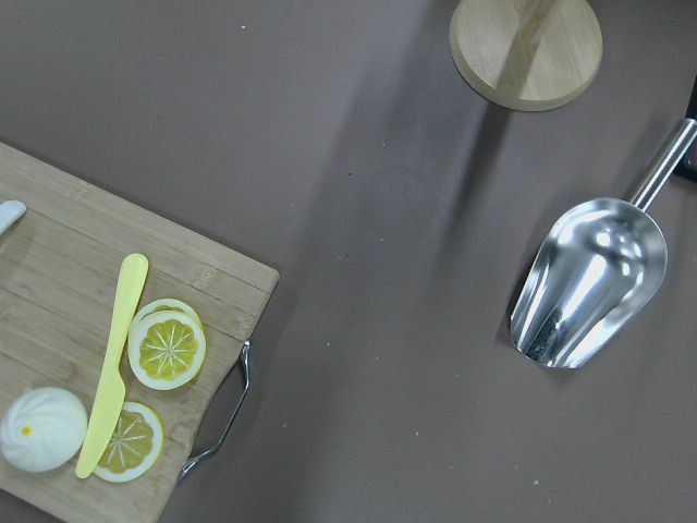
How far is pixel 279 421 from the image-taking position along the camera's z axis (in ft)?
1.35

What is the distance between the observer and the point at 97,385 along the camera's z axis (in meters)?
0.40

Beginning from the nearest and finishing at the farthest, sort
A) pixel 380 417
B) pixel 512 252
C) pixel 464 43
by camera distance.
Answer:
pixel 380 417
pixel 512 252
pixel 464 43

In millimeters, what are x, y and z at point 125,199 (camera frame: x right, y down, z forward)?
(-193, -52, 433)

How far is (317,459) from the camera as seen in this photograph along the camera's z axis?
0.41 meters

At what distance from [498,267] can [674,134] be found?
0.21m

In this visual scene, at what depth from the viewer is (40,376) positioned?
1.296 ft

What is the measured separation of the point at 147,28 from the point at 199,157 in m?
0.15

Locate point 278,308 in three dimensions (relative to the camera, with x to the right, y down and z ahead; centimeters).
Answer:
(-6.1, 4.2, 43.1)

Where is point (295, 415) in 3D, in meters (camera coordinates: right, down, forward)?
(-0.044, 0.127, 0.412)

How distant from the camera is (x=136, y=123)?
46.6 centimetres

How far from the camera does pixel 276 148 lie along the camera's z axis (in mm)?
465

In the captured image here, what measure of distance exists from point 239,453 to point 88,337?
153mm

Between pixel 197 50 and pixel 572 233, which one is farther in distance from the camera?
pixel 197 50

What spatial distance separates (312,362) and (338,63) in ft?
0.93

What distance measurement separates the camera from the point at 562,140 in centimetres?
47.6

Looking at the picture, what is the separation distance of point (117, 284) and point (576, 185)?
41.2 cm

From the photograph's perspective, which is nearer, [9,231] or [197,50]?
[9,231]

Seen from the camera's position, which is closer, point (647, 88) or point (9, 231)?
point (9, 231)

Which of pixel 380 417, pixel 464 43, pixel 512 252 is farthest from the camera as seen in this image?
pixel 464 43

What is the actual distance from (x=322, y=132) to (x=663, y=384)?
37.2cm

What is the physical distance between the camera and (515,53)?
480 millimetres

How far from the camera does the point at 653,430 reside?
1.375 ft
